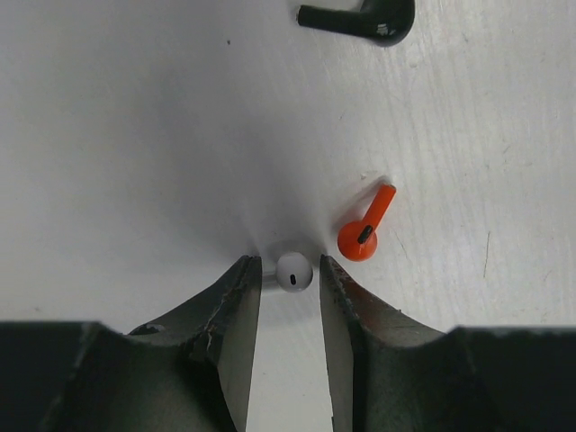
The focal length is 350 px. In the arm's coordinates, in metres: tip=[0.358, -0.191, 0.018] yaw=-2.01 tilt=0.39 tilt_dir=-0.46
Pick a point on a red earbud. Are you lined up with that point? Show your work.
Red earbud: at (356, 236)
Where the gripper would land: (288, 262)
Gap right in the picture ≈ 0.026 m
Gap up in the picture ≈ 0.018 m
Picture right, in the arm's axes = (cos(yaw), sin(yaw)) = (cos(-2.01), sin(-2.01)) = (-0.425, -0.905)
Picture up, in the arm's axes = (-sin(yaw), cos(yaw)) = (0.905, -0.425)
Move = gap right × picture right + gap up × picture up = 0.026 × (-0.425, -0.905) + 0.018 × (0.905, -0.425) = (0.005, -0.031) m
Goal = tip + move = (0.358, -0.191) + (0.005, -0.031) = (0.363, -0.222) m
Distance to move = √(0.005² + (-0.031)²) = 0.031 m
Lined up (within 0.02 m)? 0.031 ≥ 0.02, so no
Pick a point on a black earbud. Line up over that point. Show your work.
Black earbud: at (384, 22)
Where the gripper would land: (288, 262)
Gap right in the picture ≈ 0.028 m
Gap up in the picture ≈ 0.089 m
Picture right, in the arm's axes = (cos(yaw), sin(yaw)) = (cos(-2.01), sin(-2.01)) = (-0.425, -0.905)
Picture up, in the arm's axes = (-sin(yaw), cos(yaw)) = (0.905, -0.425)
Move = gap right × picture right + gap up × picture up = 0.028 × (-0.425, -0.905) + 0.089 × (0.905, -0.425) = (0.069, -0.063) m
Goal = tip + move = (0.358, -0.191) + (0.069, -0.063) = (0.427, -0.254) m
Distance to move = √(0.069² + (-0.063)²) = 0.093 m
Lined up already (within 0.02 m)? 0.093 ≥ 0.02, so no
